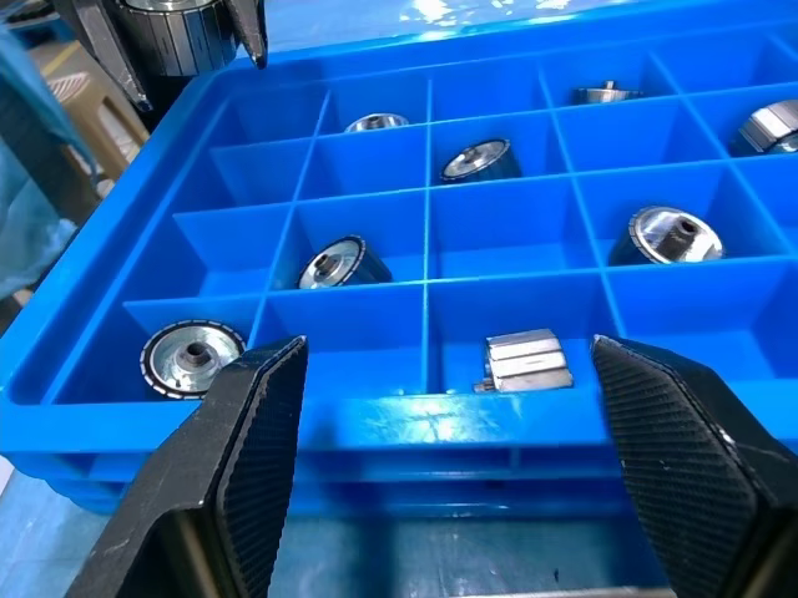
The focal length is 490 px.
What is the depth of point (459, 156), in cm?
21.3
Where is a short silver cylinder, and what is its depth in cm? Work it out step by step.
Pixel: (489, 161)
Edges: (446, 164), (513, 157)
Size in pixels = √((513 − 446)² + (164 − 157)²) = 67 px
True size ≈ 2.8 cm
Distance = focal length × true size / size in pixels = 490 × 2.8 / 67 = 20.5 cm
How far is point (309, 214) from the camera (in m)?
0.193
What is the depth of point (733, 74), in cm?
22.3
